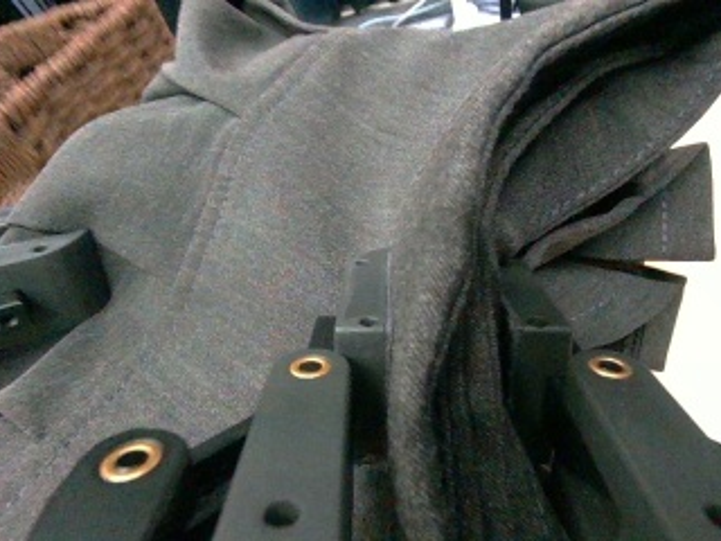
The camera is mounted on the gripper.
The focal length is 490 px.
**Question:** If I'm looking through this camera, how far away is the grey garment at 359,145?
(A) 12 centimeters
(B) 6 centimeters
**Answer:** (A)

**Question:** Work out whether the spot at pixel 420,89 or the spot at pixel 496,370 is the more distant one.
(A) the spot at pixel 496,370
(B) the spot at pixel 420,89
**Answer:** (B)

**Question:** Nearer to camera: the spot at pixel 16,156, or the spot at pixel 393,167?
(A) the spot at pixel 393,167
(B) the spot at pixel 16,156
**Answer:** (A)

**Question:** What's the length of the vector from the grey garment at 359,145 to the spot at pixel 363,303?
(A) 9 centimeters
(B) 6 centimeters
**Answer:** (B)

